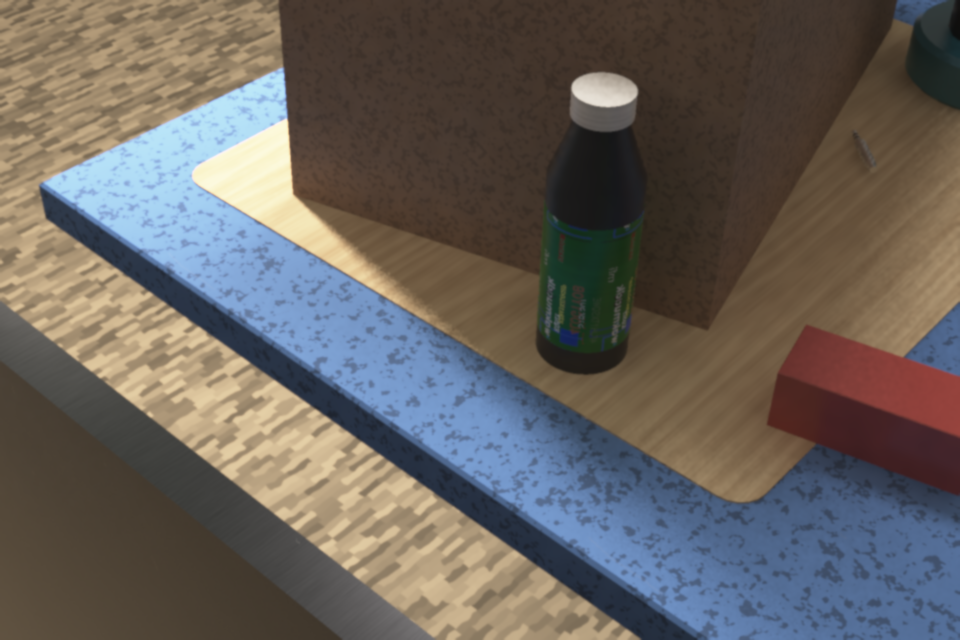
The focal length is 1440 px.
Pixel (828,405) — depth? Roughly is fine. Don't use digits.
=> sixty-eight centimetres
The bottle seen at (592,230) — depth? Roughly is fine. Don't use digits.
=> sixty-seven centimetres
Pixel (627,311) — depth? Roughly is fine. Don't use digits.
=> seventy-two centimetres
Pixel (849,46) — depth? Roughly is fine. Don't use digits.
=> eighty-nine centimetres
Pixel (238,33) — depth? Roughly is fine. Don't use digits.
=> two hundred seventy-five centimetres
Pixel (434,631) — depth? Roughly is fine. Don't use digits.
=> one hundred sixty-eight centimetres
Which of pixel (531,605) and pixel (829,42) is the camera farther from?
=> pixel (531,605)
